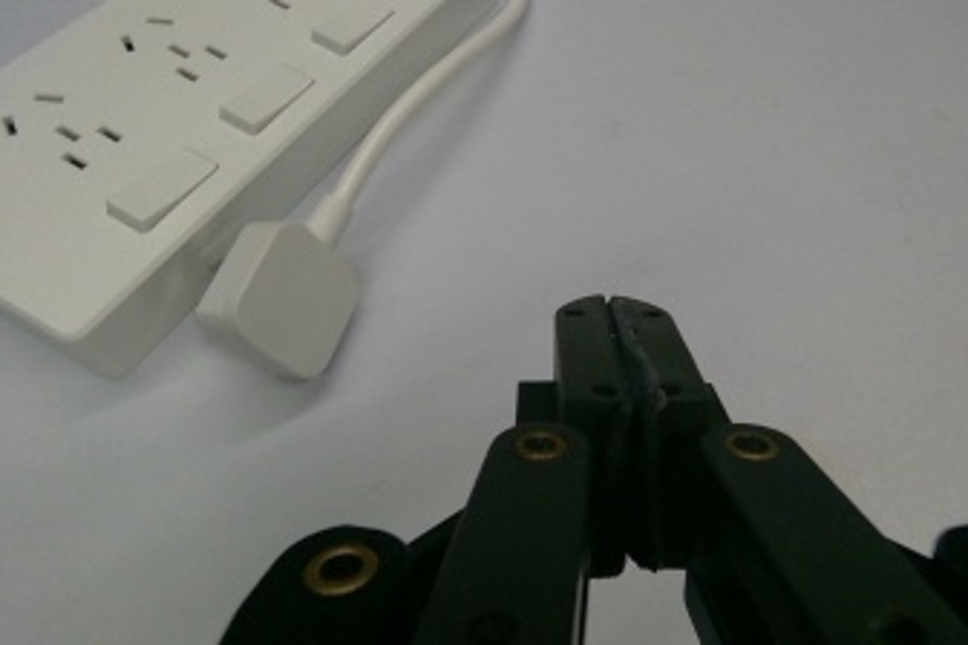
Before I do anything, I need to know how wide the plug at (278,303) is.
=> 3.7 cm
